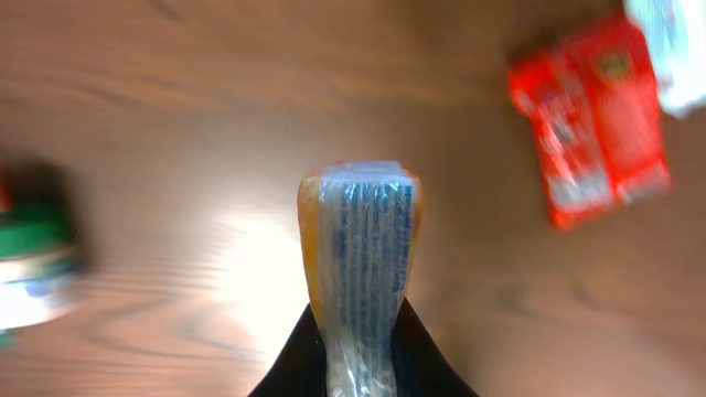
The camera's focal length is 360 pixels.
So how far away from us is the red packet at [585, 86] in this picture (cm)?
The red packet at [585, 86] is at a depth of 27.7 centimetres.

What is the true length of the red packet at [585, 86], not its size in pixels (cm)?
The longest side of the red packet at [585, 86] is approximately 14.9 centimetres.

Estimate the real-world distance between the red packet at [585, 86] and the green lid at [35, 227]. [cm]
As the crow flies, the red packet at [585, 86] to the green lid at [35, 227] is 43.8 centimetres.

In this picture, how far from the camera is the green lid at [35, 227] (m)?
Looking through the camera, the green lid at [35, 227] is about 0.271 metres away.

